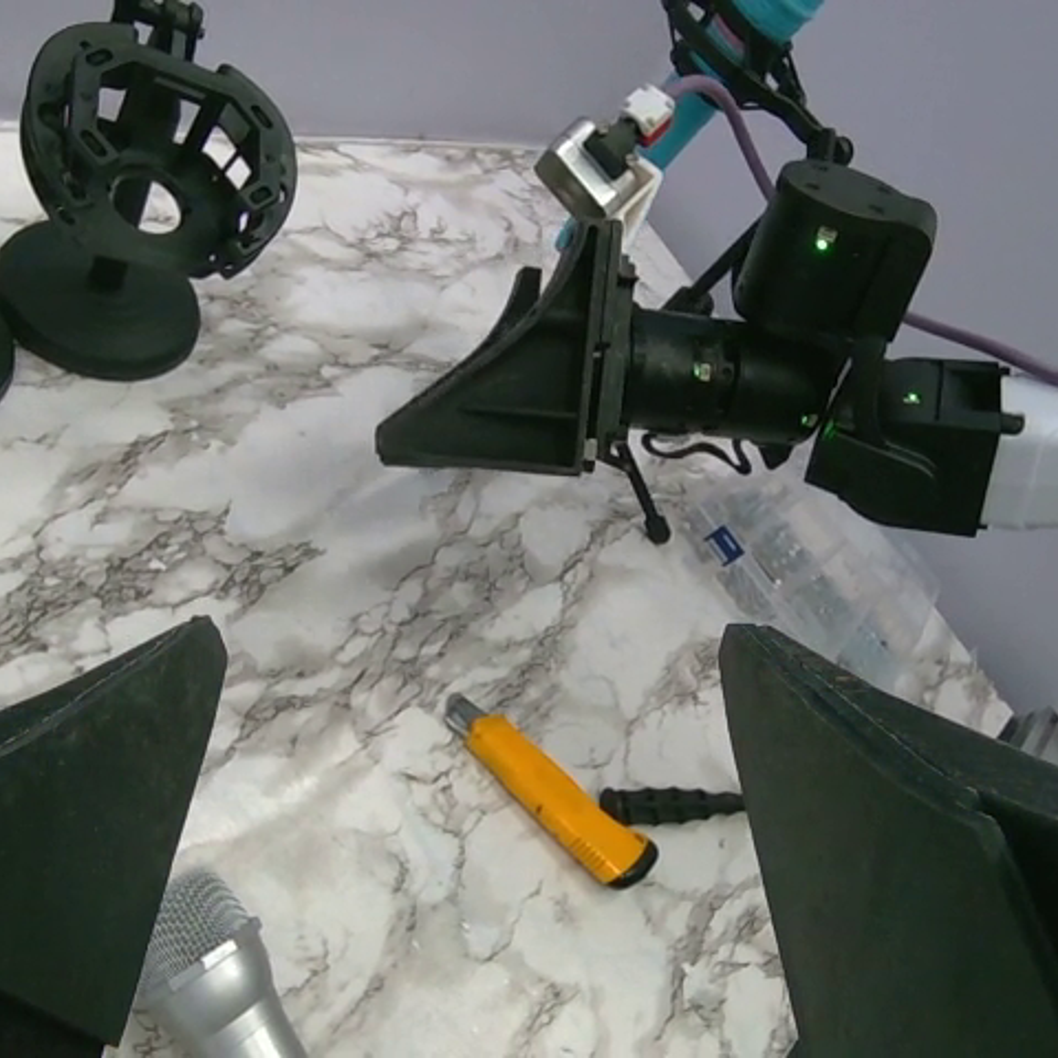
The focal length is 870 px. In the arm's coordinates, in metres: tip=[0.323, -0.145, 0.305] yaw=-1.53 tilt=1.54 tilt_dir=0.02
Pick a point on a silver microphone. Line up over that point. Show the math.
Silver microphone: pixel (206, 981)
Going straight down, the gripper lands at: (146, 965)
Offset right in the picture: about 0.016 m
Offset up in the picture: about -0.012 m
Picture right, in the arm's axes = (cos(yaw), sin(yaw)) = (cos(-1.53), sin(-1.53)) = (0.041, -0.999)
Picture up, in the arm's axes = (-sin(yaw), cos(yaw)) = (0.999, 0.041)
Move = offset right * picture right + offset up * picture up = 0.016 * (0.041, -0.999) + (-0.012) * (0.999, 0.041) = (-0.011, -0.016) m
Target = tip + move = (0.323, -0.145) + (-0.011, -0.016) = (0.312, -0.161) m
Distance to move = sqrt((-0.011)^2 + (-0.016)^2) = 0.019 m
Lined up already (within 0.02 m)? 0.019 < 0.02, so yes
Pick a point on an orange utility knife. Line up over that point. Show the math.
Orange utility knife: pixel (618, 854)
Going straight down, the gripper lands at: (146, 965)
Offset right in the picture: about 0.223 m
Offset up in the picture: about 0.074 m
Picture right, in the arm's axes = (cos(yaw), sin(yaw)) = (cos(-1.53), sin(-1.53)) = (0.041, -0.999)
Picture up, in the arm's axes = (-sin(yaw), cos(yaw)) = (0.999, 0.041)
Move = offset right * picture right + offset up * picture up = 0.223 * (0.041, -0.999) + 0.074 * (0.999, 0.041) = (0.083, -0.220) m
Target = tip + move = (0.323, -0.145) + (0.083, -0.220) = (0.406, -0.365) m
Distance to move = sqrt(0.083^2 + (-0.220)^2) = 0.235 m
Lined up already (within 0.02 m)? 0.235 >= 0.02, so no
